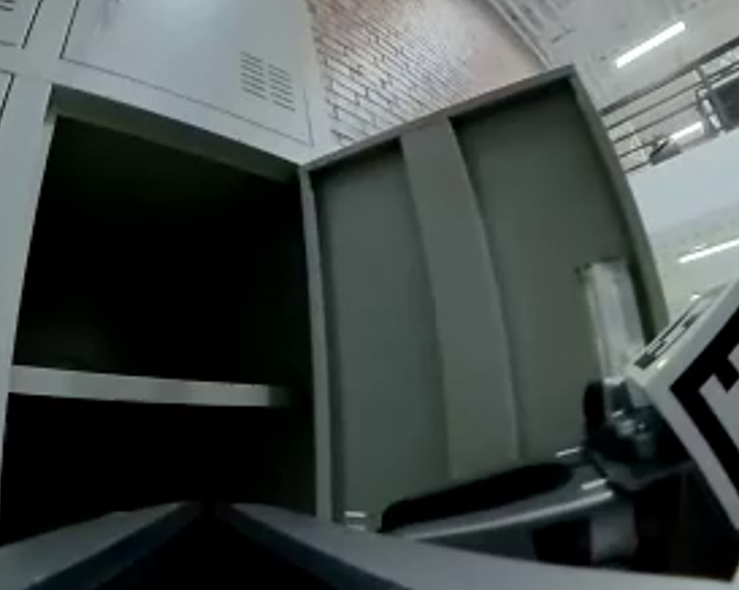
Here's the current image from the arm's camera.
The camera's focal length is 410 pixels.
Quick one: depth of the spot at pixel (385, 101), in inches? 60.0 in.
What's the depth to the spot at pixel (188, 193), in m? 0.397 m.
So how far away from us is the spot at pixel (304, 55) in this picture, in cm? 47.5 cm.
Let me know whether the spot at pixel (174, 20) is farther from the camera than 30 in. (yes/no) No.
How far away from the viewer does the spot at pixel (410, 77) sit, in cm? 178.0 cm.
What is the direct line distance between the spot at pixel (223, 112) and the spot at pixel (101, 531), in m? 0.362 m.
